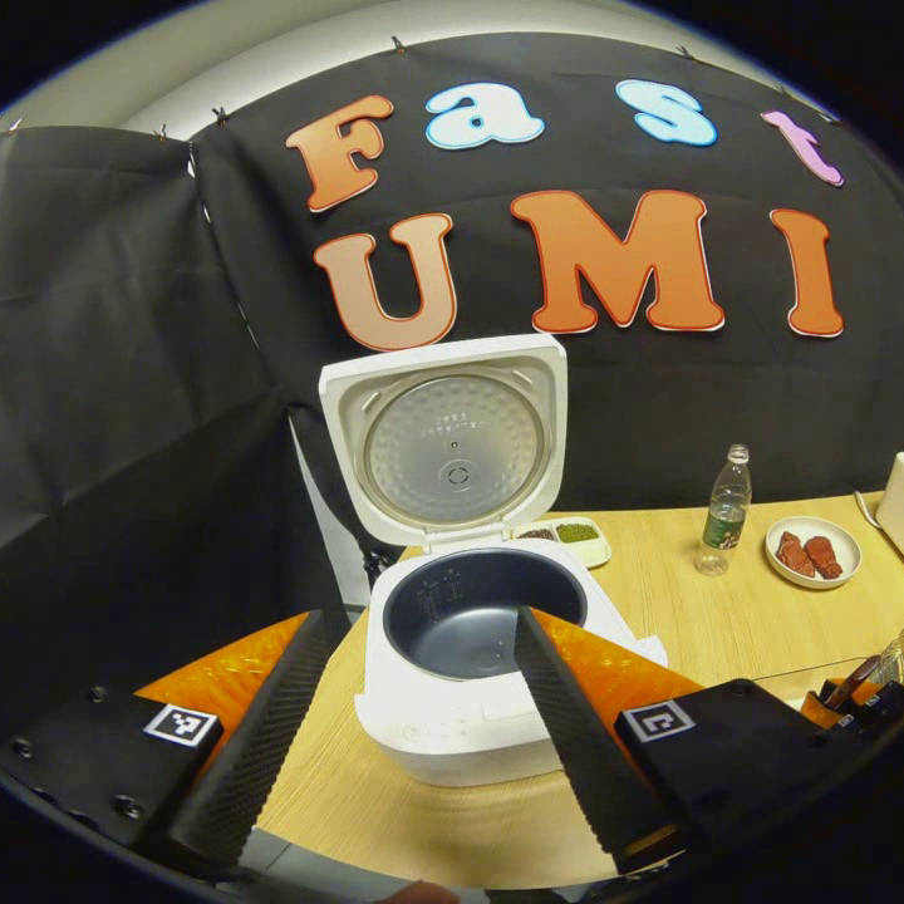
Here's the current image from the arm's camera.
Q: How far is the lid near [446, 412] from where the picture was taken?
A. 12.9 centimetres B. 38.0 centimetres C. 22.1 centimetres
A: B
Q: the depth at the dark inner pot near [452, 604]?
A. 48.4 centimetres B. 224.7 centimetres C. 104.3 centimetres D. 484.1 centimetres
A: A
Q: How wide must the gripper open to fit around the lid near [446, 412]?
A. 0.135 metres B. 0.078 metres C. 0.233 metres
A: C
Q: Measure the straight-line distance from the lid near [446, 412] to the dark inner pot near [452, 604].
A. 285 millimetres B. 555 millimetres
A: A
